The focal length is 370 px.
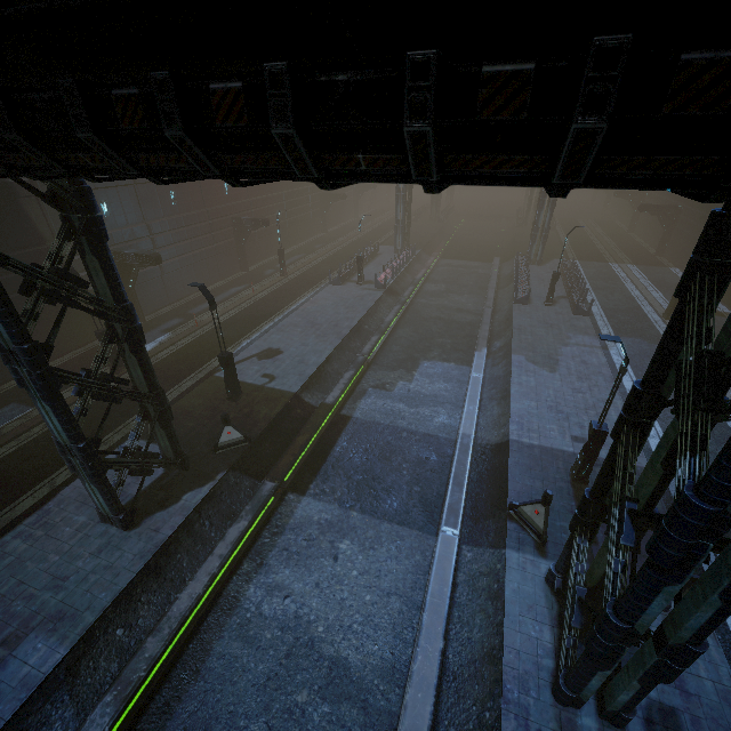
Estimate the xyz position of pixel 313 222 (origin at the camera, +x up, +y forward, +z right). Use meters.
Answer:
(18.49, 47.16, -6.71)

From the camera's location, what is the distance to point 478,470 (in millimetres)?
15016

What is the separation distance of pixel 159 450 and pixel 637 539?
1584cm

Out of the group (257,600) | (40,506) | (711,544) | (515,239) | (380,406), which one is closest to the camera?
(711,544)

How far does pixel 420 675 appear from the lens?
8.77m

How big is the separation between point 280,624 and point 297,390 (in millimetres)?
10032

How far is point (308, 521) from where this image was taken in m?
13.2

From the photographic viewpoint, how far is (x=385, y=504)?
13773mm

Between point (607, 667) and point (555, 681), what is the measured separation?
1.92m

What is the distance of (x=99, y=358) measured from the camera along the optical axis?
423 inches

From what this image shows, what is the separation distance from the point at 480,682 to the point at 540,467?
7.36 m

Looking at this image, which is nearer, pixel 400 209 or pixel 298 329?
pixel 298 329

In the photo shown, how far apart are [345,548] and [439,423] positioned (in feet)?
25.1

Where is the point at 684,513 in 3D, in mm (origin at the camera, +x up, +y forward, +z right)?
(-1908, 4715, 4118)

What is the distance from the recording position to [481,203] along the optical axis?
232 feet

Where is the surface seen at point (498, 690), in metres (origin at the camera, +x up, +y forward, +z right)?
(-7.45, 8.38, 3.05)

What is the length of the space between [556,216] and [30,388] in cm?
6777

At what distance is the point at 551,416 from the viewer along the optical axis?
53.7 feet

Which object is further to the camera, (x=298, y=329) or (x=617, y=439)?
(x=298, y=329)

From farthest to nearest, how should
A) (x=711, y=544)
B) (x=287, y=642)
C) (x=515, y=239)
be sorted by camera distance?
(x=515, y=239) → (x=287, y=642) → (x=711, y=544)

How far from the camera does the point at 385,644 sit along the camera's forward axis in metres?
9.94

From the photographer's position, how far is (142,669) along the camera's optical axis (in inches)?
351

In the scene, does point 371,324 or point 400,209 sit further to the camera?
point 400,209
